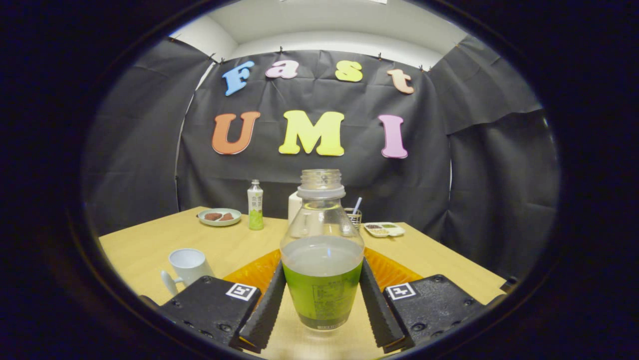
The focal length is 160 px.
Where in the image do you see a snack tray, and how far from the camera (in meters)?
[384,229], 0.573 meters

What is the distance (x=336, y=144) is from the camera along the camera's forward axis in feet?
2.666

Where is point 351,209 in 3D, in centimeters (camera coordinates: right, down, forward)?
(10.6, 11.9, 61.9)

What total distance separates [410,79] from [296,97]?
872mm

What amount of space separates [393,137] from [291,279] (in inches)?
35.54

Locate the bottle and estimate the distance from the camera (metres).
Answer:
(321,250), 0.093 metres

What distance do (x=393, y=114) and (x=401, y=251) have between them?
84.0cm

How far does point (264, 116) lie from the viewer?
801 millimetres

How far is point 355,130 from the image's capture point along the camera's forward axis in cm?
82.1

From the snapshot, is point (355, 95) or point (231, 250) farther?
point (355, 95)

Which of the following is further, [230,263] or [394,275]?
[230,263]

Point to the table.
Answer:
(150, 239)

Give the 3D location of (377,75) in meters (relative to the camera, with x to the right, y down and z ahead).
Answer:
(0.377, -0.878, 0.838)

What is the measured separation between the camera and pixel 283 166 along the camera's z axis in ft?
2.608

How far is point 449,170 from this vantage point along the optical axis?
78.0 cm

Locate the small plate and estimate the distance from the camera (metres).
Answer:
(219, 216), 0.590 metres

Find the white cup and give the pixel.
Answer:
(188,267)

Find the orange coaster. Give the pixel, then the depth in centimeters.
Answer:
(395, 273), 8.6 centimeters

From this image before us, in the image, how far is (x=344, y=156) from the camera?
81.0 cm

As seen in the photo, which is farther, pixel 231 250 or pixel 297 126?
pixel 297 126

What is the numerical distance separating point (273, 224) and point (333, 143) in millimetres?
535

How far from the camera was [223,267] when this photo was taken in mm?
263

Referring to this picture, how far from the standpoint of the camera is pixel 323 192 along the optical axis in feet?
0.337
